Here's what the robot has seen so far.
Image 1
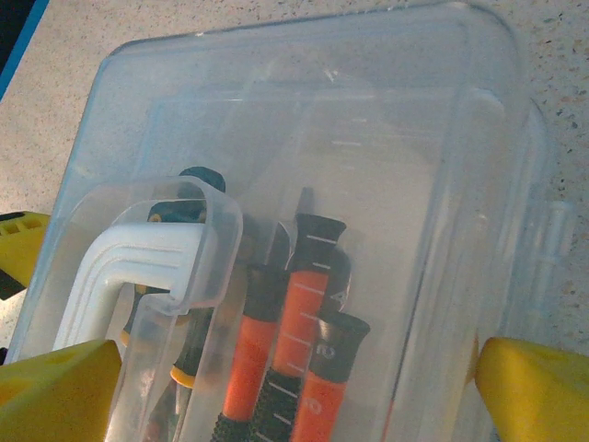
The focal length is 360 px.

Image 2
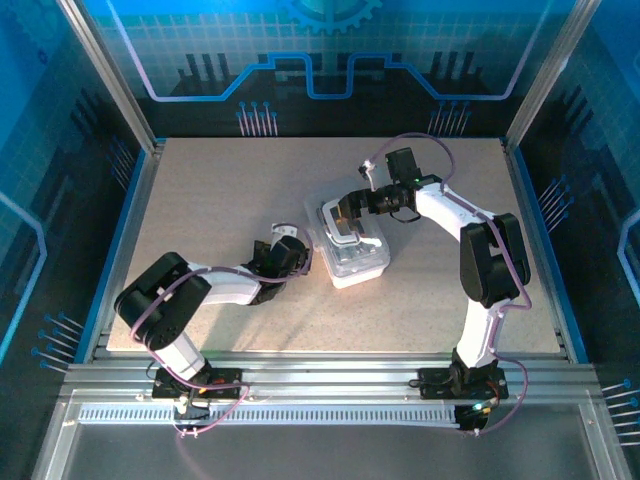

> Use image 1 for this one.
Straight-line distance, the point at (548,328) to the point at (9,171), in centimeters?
55.5
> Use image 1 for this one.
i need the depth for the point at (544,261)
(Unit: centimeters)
15.5
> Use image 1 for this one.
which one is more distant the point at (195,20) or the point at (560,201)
point at (195,20)
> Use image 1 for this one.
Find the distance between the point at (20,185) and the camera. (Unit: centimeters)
41.8
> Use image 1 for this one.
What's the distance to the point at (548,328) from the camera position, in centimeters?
15.1
